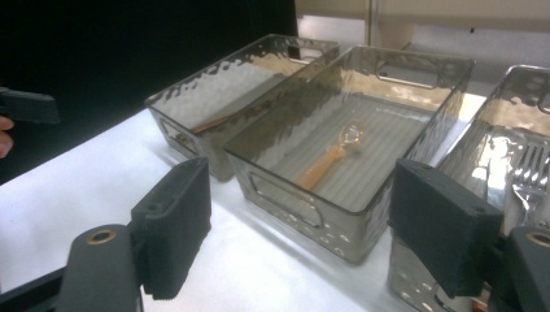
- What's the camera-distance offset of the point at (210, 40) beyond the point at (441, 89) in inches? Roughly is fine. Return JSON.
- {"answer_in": 26}
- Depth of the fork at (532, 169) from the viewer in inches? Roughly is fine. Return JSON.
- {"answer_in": 11}
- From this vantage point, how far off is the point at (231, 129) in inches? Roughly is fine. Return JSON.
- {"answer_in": 13}
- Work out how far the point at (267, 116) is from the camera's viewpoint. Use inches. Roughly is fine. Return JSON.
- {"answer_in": 12}
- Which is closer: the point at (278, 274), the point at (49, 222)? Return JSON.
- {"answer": "point at (278, 274)"}
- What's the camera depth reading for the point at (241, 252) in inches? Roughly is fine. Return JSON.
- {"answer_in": 11}
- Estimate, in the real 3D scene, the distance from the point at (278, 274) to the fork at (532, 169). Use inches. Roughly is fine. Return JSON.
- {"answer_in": 11}
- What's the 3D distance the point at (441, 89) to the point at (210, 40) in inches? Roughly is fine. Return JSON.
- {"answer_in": 34}
